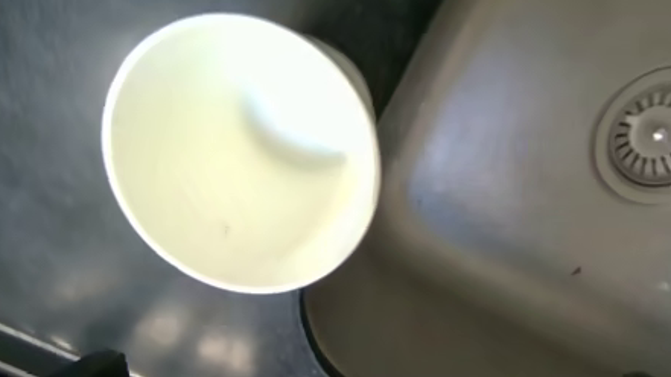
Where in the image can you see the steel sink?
(648, 286)

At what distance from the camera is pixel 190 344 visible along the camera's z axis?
26.0 centimetres

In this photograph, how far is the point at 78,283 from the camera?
256 millimetres

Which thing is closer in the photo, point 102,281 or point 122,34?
point 122,34

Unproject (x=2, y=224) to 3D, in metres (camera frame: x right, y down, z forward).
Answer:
(-0.160, 0.018, 0.250)

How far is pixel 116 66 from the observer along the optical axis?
0.217 meters

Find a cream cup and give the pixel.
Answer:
[241,152]

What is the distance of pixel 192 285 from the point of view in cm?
24.7

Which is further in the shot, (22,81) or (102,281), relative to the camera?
(102,281)

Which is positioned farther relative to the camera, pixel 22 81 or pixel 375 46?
pixel 22 81

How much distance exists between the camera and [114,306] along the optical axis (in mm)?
258

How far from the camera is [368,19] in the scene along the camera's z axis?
7.78 inches

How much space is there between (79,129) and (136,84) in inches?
4.43

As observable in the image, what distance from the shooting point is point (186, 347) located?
26.0 centimetres

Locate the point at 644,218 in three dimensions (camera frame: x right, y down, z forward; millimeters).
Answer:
(180, 17, 276)

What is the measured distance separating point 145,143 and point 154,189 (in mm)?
13

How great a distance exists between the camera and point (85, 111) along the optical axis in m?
0.226

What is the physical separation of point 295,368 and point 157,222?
14.3 centimetres

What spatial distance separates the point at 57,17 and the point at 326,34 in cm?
11.1
